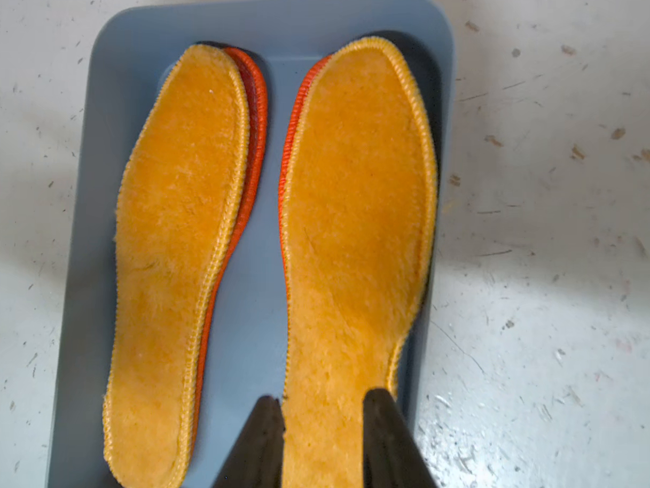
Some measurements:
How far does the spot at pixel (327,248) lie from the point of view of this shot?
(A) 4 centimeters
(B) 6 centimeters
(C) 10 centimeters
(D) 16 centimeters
(D)
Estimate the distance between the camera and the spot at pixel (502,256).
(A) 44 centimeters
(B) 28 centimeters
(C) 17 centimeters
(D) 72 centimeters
(C)
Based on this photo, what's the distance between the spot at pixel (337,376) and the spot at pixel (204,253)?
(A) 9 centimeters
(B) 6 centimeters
(A)
